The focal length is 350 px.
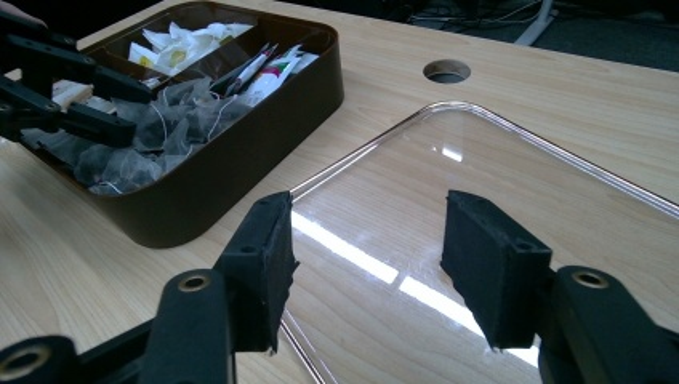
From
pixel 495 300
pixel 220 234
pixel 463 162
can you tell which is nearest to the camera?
pixel 495 300

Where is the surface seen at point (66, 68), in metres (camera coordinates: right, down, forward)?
(-0.200, -0.091, 0.254)

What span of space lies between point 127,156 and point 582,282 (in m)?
0.27

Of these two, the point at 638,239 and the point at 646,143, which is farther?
the point at 646,143

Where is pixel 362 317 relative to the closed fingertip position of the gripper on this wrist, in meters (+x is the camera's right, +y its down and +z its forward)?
(0.006, 0.070, 0.098)

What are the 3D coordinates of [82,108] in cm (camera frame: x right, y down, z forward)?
(-17.2, -5.6, 23.1)

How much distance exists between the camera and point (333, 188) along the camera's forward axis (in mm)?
283

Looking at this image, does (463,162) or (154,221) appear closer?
(154,221)

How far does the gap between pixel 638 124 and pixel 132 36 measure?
0.52 metres

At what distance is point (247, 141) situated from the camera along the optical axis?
0.862 feet

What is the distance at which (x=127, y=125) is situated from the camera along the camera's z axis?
0.790ft

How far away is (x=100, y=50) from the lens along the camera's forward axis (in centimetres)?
37.6

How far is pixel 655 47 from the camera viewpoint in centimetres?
148.1

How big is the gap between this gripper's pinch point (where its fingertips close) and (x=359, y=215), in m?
0.15

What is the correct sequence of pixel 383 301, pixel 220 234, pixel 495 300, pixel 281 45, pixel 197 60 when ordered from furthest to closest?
pixel 281 45
pixel 197 60
pixel 220 234
pixel 383 301
pixel 495 300

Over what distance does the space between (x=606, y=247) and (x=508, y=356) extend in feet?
0.34

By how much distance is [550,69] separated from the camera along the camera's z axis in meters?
0.36

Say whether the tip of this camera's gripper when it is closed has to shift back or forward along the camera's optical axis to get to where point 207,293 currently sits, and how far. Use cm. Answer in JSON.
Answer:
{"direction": "back", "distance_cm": 5.0}

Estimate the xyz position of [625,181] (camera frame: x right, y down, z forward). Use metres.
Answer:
(0.209, -0.007, 0.251)

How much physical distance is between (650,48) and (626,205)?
1.79 m

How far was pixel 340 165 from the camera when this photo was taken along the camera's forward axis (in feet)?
0.98

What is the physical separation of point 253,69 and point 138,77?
13.1cm

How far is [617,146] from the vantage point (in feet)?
0.91

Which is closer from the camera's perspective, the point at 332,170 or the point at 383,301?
the point at 383,301

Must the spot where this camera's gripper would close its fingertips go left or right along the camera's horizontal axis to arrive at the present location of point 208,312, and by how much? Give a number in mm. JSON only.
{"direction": "left", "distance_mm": 30}

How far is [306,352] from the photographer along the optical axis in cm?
20.1

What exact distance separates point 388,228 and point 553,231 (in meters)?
0.11
